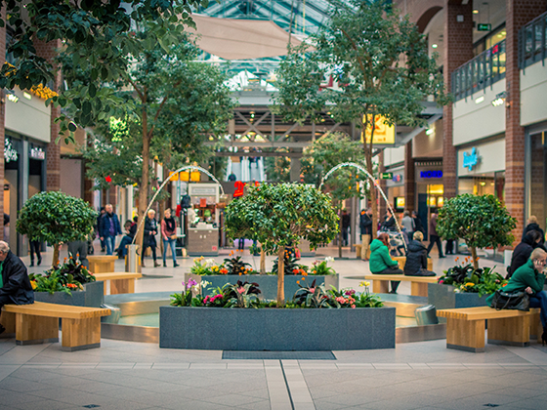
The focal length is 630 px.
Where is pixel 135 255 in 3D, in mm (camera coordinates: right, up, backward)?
(-3333, -1213, -15141)

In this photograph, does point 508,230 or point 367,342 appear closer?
point 367,342

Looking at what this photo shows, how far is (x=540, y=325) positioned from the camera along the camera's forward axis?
8359 millimetres

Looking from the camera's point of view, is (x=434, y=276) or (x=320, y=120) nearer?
(x=434, y=276)

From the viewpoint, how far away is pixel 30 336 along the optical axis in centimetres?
784

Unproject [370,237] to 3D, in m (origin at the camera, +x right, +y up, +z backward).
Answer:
(3.53, -1.19, -22.78)

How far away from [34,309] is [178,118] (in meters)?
10.8

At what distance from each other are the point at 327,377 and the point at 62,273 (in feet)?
17.1

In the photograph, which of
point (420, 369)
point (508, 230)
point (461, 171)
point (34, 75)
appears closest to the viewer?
point (34, 75)

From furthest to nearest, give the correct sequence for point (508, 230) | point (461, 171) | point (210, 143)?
point (210, 143), point (461, 171), point (508, 230)

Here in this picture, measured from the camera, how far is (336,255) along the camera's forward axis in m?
24.1

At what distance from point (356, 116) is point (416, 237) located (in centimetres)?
830

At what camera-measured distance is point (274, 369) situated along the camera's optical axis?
6.64m

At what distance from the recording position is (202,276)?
11.7 m

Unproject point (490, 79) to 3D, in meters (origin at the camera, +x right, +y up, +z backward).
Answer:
(7.40, 4.28, -21.39)

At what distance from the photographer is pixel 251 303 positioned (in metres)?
7.81

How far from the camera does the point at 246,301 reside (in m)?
7.77

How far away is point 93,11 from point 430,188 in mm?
29843

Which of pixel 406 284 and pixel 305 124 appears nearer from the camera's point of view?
pixel 406 284

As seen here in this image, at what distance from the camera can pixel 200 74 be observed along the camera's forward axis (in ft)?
59.2

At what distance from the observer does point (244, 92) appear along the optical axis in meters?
27.8

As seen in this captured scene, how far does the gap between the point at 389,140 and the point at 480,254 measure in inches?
249

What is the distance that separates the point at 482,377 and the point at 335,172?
19039mm
